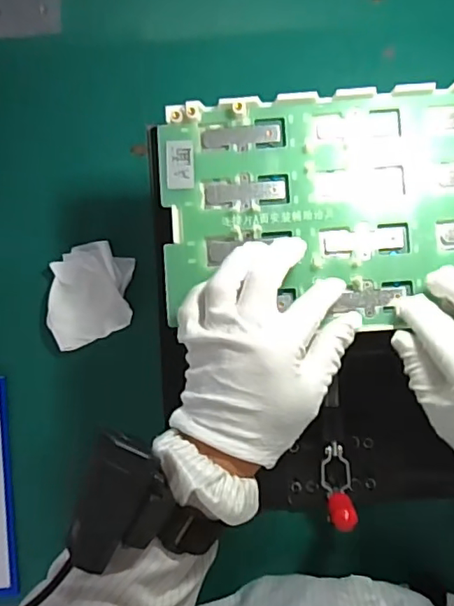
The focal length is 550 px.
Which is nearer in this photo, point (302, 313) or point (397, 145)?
point (302, 313)

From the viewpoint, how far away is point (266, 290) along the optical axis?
35.3cm

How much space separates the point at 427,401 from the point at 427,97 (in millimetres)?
219

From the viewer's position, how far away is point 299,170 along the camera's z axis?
0.399 metres

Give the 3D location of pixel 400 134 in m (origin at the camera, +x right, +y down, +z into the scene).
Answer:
(0.130, -0.124, 0.395)

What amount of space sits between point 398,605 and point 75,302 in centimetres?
39.8

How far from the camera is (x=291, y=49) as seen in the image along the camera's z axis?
59.3 centimetres

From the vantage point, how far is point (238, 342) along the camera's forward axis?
33.7 centimetres

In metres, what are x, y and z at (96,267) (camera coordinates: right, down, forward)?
(-0.129, -0.035, 0.573)

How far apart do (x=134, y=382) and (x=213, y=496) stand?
0.283m

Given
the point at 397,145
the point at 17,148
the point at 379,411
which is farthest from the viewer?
the point at 17,148

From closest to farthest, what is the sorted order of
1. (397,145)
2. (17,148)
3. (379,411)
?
(397,145) < (379,411) < (17,148)

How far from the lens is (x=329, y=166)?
15.72 inches

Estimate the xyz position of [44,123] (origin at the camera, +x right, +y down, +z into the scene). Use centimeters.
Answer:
(-18.0, -18.0, 57.4)

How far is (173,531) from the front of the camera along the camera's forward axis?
318 millimetres

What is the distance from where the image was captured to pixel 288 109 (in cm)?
40.5

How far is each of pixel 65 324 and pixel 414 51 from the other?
0.457 meters

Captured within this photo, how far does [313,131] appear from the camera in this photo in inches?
15.83

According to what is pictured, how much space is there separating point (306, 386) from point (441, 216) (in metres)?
0.163

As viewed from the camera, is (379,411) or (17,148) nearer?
(379,411)

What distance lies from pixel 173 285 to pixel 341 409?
203 millimetres

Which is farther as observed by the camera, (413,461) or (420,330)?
(413,461)

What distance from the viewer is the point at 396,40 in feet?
1.858
